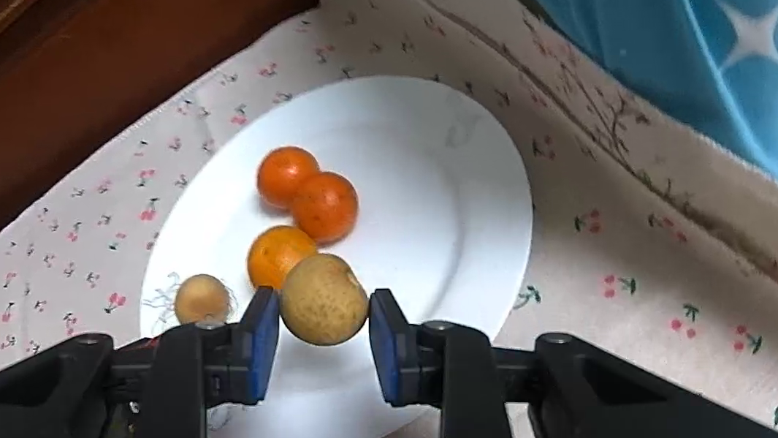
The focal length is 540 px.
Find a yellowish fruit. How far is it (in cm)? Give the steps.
Position in the image: (321, 299)
Endpoints: (296, 264), (346, 340)
Apparent size = √((346 - 296)² + (340 - 264)²) = 91 px
Physical size ≈ 2.5 cm
Depth = focal length × physical size / apparent size = 540 × 2.5 / 91 = 14.8 cm
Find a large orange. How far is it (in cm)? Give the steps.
Position in the image: (281, 246)
Endpoints: (250, 281), (300, 230)
Apparent size = √((300 - 250)² + (281 - 230)²) = 71 px
Physical size ≈ 3.2 cm
Depth = focal length × physical size / apparent size = 540 × 3.2 / 71 = 24.3 cm
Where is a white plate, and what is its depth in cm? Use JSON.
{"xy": [435, 170], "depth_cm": 25.3}
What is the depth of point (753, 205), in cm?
12.0
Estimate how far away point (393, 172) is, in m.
0.268
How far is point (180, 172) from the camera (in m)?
0.364
